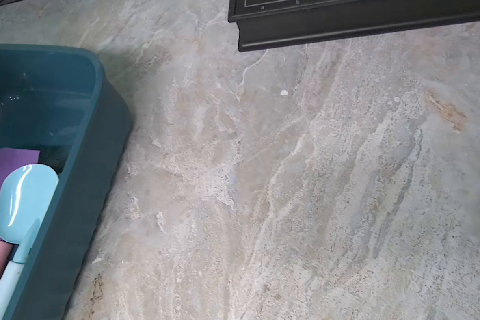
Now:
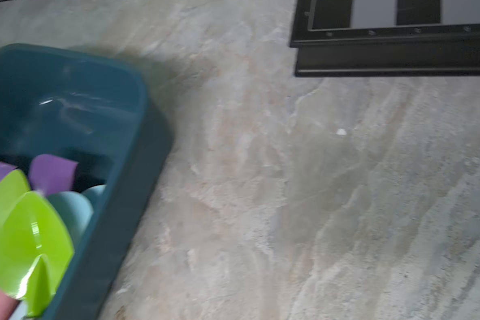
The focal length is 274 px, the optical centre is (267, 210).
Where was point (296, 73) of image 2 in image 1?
[240, 48]
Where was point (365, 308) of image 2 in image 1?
[317, 234]
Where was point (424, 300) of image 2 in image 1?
[365, 218]
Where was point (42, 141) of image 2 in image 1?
[4, 140]
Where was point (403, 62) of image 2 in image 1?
[329, 27]
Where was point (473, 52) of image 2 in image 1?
[384, 11]
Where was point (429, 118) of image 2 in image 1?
[355, 71]
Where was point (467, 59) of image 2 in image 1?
[380, 18]
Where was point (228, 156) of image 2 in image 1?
[185, 126]
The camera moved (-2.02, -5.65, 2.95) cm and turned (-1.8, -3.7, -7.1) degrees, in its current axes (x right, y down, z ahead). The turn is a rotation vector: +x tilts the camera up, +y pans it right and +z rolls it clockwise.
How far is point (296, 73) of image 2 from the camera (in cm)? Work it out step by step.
Same point in image 1: (240, 48)
Lens distortion: small, but non-square pixels can throw off triangulation
Estimated depth ≈ 29.8 cm
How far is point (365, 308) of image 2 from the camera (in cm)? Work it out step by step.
Same point in image 1: (317, 234)
Lens distortion: small, but non-square pixels can throw off triangulation
Estimated depth ≈ 22.7 cm
